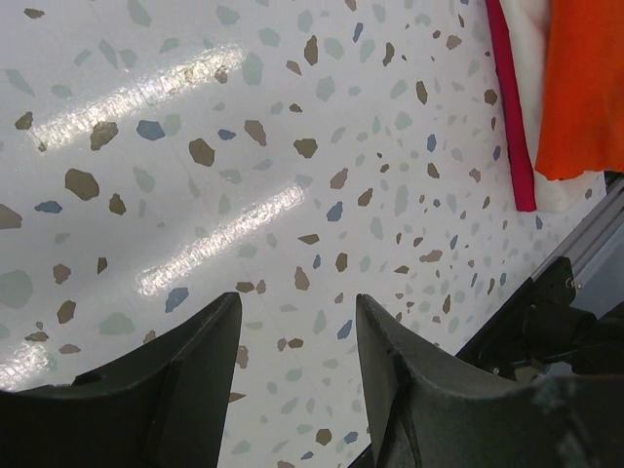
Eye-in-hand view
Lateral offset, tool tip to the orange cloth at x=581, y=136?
Looks like 25.2 centimeters to the right.

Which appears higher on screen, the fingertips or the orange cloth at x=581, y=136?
The orange cloth at x=581, y=136 is higher in the 2D image.

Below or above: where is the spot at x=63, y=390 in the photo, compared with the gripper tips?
The spot at x=63, y=390 appears below the gripper tips in the photo.

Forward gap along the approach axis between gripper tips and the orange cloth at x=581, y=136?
The orange cloth at x=581, y=136: 21.7 centimeters.

